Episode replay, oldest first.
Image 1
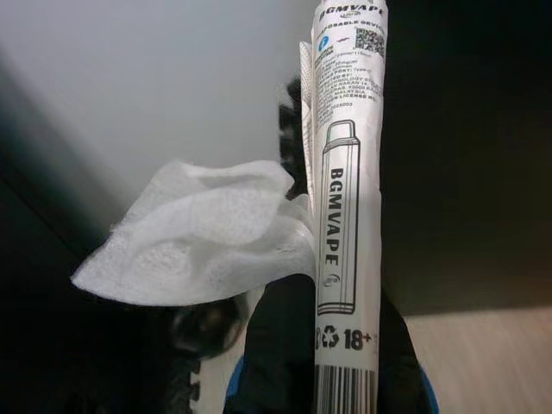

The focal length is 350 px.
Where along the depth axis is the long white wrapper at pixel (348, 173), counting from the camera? The z-distance from the camera to the long white wrapper at pixel (348, 173) is 7.3cm.
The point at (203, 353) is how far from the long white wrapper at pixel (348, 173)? Between the long white wrapper at pixel (348, 173) and the point at (203, 353), the distance is 77.5cm.
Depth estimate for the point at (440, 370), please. The distance from the camera to the point at (440, 370) is 72.6cm.
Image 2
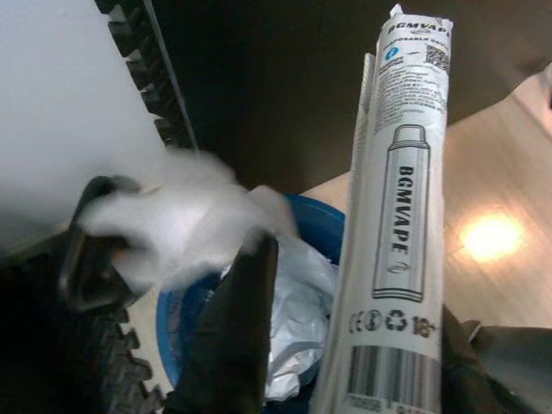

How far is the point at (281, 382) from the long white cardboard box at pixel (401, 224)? From the point at (281, 382) to the long white cardboard box at pixel (401, 224) it is 46.3cm.
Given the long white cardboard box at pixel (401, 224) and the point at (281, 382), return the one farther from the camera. Of the two, the long white cardboard box at pixel (401, 224) and the point at (281, 382), the farther is the point at (281, 382).
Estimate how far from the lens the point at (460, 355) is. The camera sees the point at (460, 355) at a depth of 6.6cm.
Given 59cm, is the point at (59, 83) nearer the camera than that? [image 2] Yes.
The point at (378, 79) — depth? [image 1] The distance between the camera and the point at (378, 79) comes out to 8.3cm.
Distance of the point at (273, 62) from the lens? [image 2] Looking through the camera, the point at (273, 62) is about 35.7cm away.
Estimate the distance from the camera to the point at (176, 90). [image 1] The distance between the lens and the point at (176, 90) is 45.6cm.
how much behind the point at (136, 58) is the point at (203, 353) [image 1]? How much farther the point at (203, 353) is than the point at (136, 58) from the camera: 33.6cm.
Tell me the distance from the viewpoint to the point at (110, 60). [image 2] Relative to the camera, the point at (110, 60) sits at a depth of 40.3cm.
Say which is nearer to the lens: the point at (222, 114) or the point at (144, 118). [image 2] Between the point at (222, 114) and the point at (144, 118), the one more in the foreground is the point at (222, 114).
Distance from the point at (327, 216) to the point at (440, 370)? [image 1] The segment joining the point at (440, 370) and the point at (327, 216) has a length of 80.9cm.
